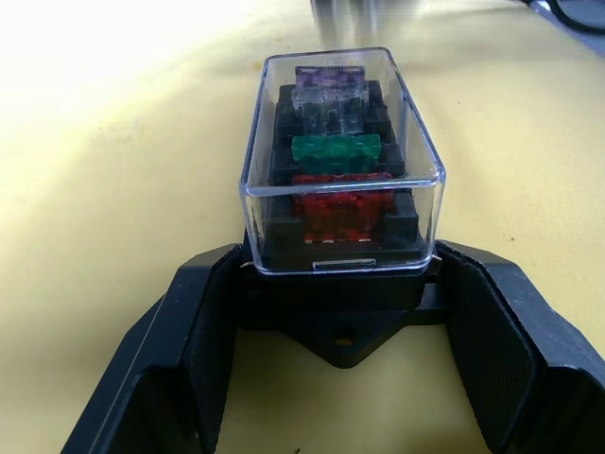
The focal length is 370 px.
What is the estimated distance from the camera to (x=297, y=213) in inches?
3.05

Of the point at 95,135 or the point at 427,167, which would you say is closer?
the point at 427,167

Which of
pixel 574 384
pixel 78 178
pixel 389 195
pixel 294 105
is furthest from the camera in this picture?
pixel 78 178

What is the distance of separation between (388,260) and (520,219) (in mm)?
65

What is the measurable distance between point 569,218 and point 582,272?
21 millimetres

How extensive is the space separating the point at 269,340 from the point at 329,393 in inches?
0.74

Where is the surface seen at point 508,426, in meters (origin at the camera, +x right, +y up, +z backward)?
(0.034, -0.033, -0.063)

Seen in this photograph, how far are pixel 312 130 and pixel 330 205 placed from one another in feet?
0.11

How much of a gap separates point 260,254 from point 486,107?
0.464 feet

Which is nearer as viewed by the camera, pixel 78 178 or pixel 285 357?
pixel 285 357

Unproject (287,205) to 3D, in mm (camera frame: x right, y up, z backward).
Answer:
(-3, 5, -77)

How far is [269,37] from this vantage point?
9.58 inches

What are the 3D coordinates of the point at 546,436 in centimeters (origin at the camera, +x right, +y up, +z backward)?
(3.9, -3.3, -6.0)

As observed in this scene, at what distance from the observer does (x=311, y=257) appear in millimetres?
80

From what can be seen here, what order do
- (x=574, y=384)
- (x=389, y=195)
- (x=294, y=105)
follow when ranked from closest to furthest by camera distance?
(x=574, y=384) < (x=389, y=195) < (x=294, y=105)

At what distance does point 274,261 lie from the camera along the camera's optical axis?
80mm

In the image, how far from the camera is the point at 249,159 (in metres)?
0.08

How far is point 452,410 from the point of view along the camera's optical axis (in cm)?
8.4

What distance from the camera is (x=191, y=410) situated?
0.06 meters

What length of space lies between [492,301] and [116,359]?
0.211 ft

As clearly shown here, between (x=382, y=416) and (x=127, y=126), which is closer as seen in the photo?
(x=382, y=416)

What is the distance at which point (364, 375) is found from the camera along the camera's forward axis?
0.295 ft

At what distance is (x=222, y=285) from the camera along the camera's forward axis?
0.257ft
